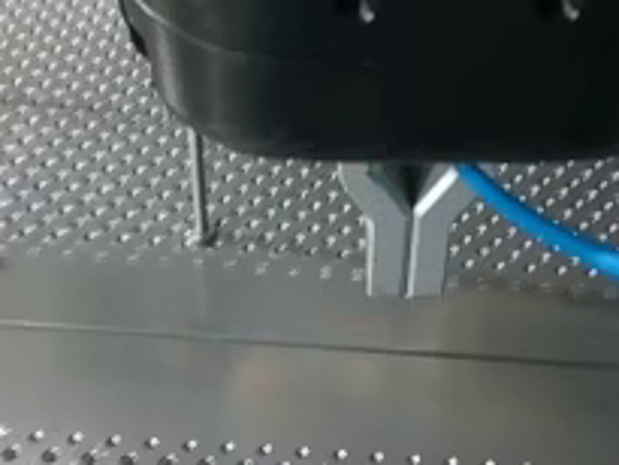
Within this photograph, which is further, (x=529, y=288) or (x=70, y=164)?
(x=70, y=164)

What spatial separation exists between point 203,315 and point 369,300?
0.10 m

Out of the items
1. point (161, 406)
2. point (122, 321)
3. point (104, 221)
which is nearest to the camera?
point (161, 406)

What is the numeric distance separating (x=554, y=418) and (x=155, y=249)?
0.851ft

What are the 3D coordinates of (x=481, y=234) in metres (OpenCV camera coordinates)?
(0.114, 0.001, 0.602)

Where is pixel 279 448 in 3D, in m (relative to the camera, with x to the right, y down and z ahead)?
(-0.016, 0.115, 0.493)

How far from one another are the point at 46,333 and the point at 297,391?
14.8 centimetres

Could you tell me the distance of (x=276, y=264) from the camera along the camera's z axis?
576 millimetres

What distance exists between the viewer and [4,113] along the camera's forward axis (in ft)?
2.13

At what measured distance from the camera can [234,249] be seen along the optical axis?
1.906ft

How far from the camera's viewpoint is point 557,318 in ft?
1.83

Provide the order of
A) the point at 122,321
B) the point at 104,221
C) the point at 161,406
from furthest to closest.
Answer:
the point at 104,221 → the point at 122,321 → the point at 161,406

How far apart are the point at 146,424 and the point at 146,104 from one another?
259 millimetres

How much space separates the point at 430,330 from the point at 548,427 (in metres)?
0.09

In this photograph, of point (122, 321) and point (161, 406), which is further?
point (122, 321)

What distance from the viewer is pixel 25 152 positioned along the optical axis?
0.63 metres

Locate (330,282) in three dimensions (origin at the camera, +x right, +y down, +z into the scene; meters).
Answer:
(0.013, 0.031, 0.568)

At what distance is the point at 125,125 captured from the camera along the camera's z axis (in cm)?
64.9

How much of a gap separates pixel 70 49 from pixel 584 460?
0.47 m

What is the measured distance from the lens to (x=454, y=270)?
1.904ft

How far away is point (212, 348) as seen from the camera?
1.744 ft

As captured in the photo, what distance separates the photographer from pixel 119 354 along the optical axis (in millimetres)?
525

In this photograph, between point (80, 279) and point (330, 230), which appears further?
point (330, 230)
